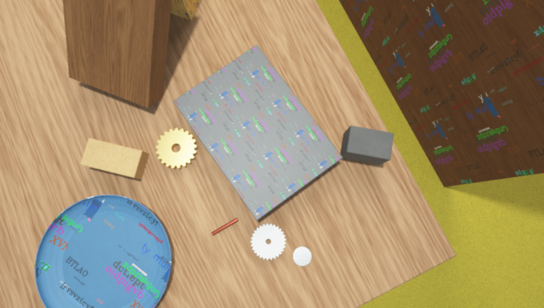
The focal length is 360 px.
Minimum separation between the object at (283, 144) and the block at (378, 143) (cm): 0.5 cm
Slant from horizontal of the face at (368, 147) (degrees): 0°
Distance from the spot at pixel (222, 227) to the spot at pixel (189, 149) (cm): 11.9 cm
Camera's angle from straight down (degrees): 9°
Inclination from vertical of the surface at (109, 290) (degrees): 90°
